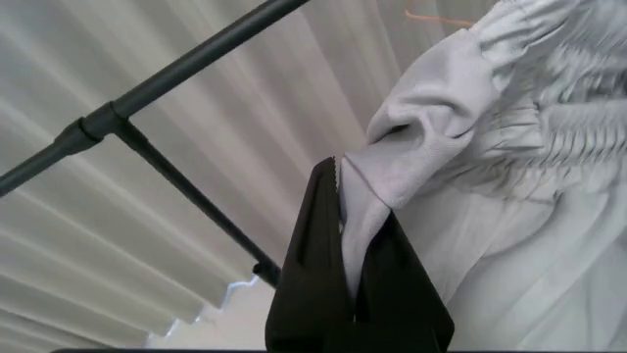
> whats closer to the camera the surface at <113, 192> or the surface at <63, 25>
the surface at <63, 25>
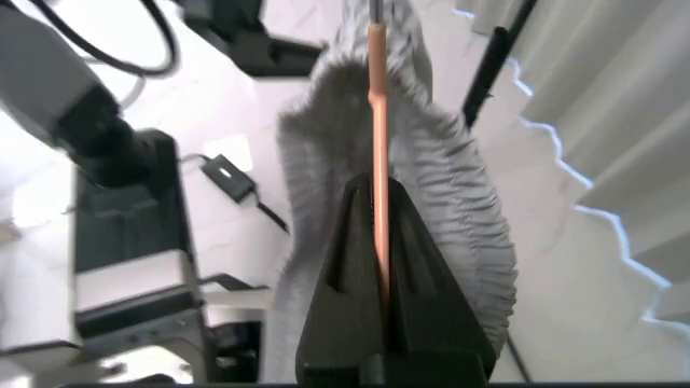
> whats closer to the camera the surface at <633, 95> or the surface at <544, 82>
the surface at <633, 95>
